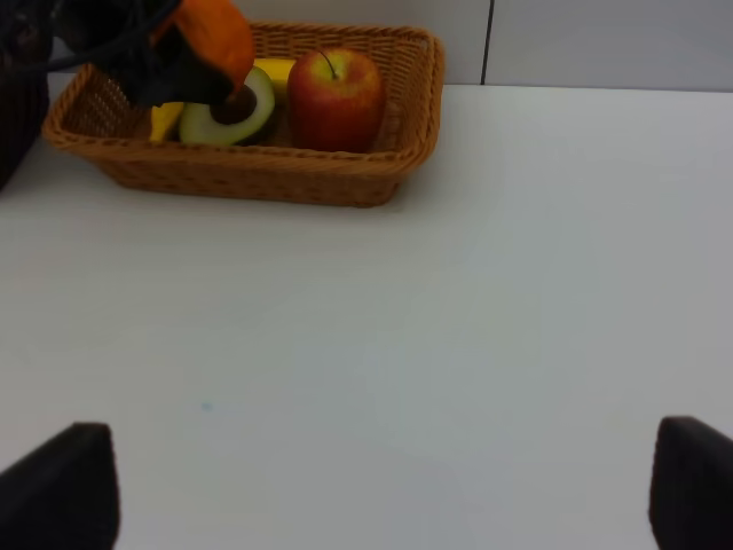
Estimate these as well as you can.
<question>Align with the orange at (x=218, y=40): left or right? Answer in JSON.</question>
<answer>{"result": "left"}</answer>
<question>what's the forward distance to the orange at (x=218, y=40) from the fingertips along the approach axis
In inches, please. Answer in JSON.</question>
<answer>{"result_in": 16.1}</answer>
